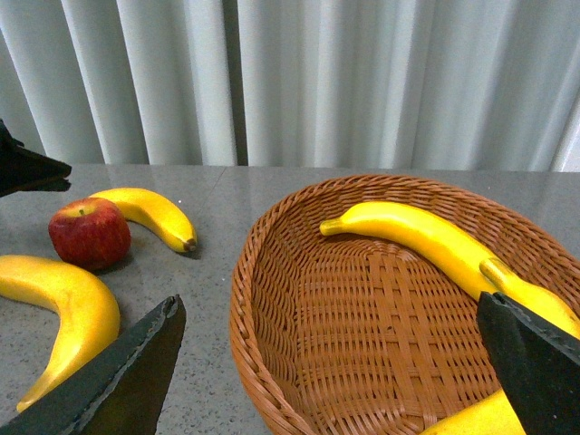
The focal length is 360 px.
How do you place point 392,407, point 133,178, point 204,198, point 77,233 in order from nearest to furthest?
point 392,407, point 77,233, point 204,198, point 133,178

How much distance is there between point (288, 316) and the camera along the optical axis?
0.292m

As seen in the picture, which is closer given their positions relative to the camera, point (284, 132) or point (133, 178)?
point (133, 178)

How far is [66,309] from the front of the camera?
0.894 ft

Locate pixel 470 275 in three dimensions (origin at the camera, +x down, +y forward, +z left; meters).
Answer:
(0.045, 0.304, -0.152)

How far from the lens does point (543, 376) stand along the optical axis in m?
0.078

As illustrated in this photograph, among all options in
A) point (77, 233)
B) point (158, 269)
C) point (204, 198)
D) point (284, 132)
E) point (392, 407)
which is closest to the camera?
point (392, 407)

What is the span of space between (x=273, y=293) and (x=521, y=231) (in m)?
0.227

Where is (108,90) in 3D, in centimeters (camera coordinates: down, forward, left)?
(-21.5, 58.3, 29.7)

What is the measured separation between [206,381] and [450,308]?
0.207m

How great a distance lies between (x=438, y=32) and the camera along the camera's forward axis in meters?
0.535

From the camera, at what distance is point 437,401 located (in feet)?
0.765

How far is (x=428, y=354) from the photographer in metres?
0.265

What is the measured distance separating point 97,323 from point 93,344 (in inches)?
0.77

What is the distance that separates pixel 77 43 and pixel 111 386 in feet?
2.053

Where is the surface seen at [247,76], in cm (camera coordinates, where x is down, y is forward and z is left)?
(-22.5, 55.6, 6.6)

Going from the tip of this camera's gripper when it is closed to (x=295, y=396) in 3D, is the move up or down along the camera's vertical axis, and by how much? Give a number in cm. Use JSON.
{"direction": "down", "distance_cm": 9.0}

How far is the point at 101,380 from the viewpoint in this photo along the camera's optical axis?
0.064 m

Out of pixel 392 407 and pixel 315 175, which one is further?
pixel 315 175

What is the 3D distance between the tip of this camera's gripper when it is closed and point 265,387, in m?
0.100

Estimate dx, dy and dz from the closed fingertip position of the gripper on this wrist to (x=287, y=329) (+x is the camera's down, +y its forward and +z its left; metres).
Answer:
(0.061, 0.179, 0.010)

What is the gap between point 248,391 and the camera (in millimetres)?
182

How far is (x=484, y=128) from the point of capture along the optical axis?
58.6cm

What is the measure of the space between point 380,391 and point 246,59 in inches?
19.10

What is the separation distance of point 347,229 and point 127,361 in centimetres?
32.6

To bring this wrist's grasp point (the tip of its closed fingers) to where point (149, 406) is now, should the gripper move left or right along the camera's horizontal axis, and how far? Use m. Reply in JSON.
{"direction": "left", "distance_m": 0.039}
